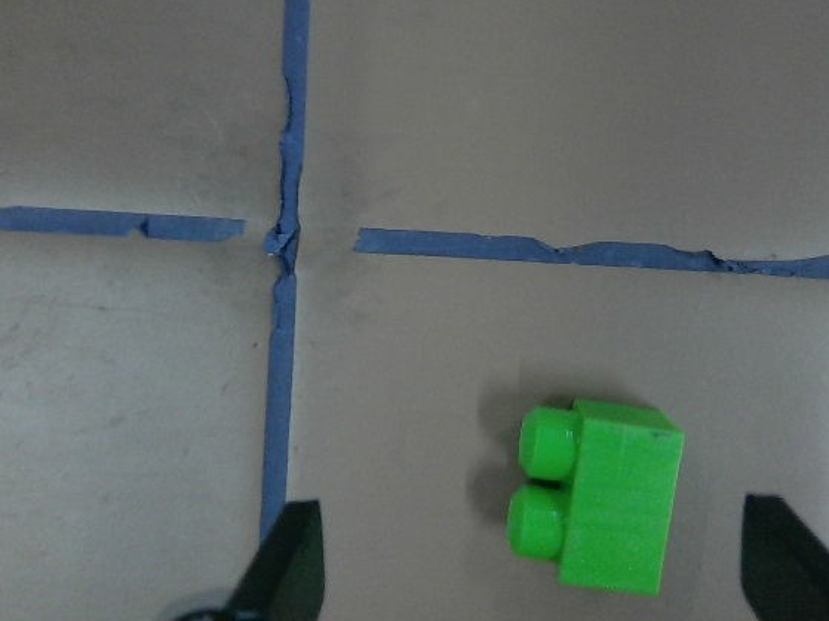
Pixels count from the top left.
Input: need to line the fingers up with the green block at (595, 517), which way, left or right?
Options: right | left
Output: right
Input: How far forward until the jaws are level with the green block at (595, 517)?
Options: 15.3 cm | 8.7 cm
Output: 8.7 cm
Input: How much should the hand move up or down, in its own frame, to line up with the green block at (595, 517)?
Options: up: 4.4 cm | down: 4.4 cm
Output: down: 4.4 cm
